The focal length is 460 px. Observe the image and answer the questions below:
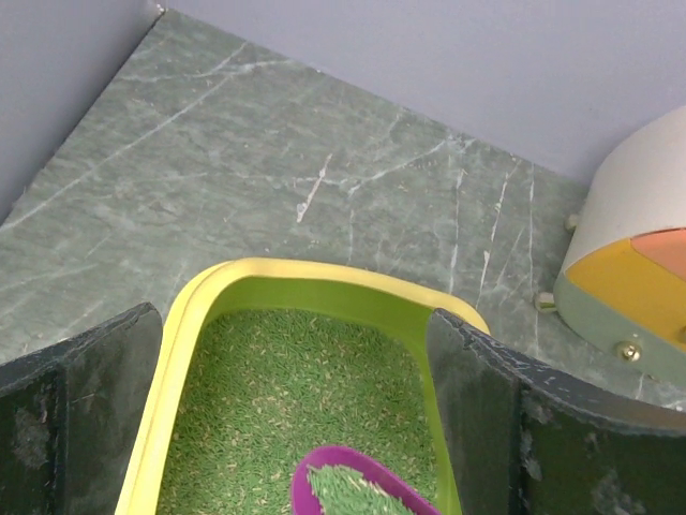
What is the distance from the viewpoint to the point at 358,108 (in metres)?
0.614

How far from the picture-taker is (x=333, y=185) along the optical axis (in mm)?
560

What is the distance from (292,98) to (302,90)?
0.020m

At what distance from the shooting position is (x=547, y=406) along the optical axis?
3.01 inches

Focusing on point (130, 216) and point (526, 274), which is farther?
point (526, 274)

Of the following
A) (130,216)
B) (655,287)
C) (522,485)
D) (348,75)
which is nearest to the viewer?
(522,485)

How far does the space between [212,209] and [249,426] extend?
0.778 ft

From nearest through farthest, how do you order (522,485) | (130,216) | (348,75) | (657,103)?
(522,485), (130,216), (657,103), (348,75)

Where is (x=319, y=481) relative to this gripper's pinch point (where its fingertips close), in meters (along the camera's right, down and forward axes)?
(0.003, 0.106, 0.108)

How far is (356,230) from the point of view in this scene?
0.544 m

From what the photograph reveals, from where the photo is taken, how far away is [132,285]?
1.507 feet

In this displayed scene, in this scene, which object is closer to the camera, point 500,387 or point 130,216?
point 500,387

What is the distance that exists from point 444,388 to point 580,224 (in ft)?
1.443

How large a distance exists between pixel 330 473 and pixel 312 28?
1.700 feet

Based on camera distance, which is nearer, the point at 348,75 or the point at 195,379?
the point at 195,379

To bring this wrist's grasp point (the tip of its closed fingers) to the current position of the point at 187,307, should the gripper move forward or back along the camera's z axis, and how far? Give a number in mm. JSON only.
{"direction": "forward", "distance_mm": 182}

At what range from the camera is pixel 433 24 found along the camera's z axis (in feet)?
1.717

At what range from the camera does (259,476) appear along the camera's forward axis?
0.399 meters

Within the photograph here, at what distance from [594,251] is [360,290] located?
213mm

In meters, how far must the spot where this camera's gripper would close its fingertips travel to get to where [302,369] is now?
0.311

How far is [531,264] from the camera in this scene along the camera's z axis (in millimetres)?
581

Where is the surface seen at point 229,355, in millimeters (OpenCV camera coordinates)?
(-109, 94, 436)

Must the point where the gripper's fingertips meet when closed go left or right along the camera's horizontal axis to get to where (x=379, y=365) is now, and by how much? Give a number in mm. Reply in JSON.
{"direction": "right", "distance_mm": 53}

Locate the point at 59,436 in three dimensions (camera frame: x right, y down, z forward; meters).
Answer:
(-0.056, 0.035, 0.086)

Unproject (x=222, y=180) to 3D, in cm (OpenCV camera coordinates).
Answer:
(-14.0, -8.9, 52.8)

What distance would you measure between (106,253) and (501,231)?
0.460m

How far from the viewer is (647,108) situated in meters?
0.530
